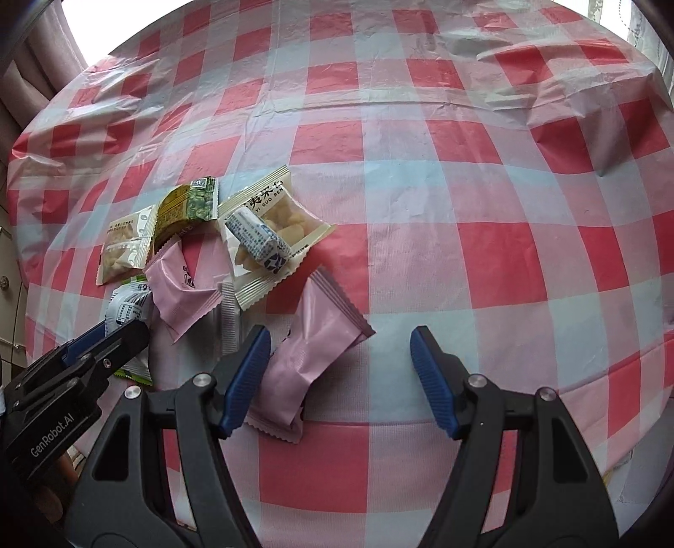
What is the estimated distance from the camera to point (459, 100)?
0.20 metres

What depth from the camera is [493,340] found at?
0.384 feet

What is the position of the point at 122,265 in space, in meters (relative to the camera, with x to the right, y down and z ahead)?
(-0.172, 0.003, 0.150)

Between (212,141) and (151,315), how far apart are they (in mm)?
174

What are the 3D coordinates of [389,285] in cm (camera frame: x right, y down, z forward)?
(2.5, 1.2, 13.7)

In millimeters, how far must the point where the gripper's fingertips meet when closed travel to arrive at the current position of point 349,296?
20

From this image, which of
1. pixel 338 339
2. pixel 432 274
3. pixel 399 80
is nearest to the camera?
pixel 338 339

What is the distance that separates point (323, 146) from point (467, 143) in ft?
0.39

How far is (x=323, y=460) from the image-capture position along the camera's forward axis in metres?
0.10

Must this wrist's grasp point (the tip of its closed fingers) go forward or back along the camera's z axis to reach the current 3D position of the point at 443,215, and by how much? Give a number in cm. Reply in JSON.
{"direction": "forward", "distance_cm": 2.3}

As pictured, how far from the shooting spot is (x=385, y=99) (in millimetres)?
209

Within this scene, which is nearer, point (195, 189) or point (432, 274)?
point (432, 274)

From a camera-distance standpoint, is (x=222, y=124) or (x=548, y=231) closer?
(x=548, y=231)

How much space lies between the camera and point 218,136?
0.714 feet

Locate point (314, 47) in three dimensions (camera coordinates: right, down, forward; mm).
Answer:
(-33, -266, 240)

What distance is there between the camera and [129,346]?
103 millimetres

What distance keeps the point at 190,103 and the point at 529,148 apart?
407mm

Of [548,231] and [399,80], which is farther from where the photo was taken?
[399,80]

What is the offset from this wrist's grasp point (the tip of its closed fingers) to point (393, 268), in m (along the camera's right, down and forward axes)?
(0.027, -0.033, 0.012)

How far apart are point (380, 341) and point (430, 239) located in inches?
2.60

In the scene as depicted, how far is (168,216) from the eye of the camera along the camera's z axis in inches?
6.22

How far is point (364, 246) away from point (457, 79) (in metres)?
0.23

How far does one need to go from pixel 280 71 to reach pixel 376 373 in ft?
1.06

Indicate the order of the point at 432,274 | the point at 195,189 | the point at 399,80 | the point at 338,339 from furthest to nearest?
the point at 399,80 > the point at 195,189 > the point at 432,274 > the point at 338,339

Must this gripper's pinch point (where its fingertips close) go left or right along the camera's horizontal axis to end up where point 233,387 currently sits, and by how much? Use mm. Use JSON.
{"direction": "left", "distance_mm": 35}

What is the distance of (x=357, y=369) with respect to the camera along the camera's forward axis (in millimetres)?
120

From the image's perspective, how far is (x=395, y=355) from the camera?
0.397ft
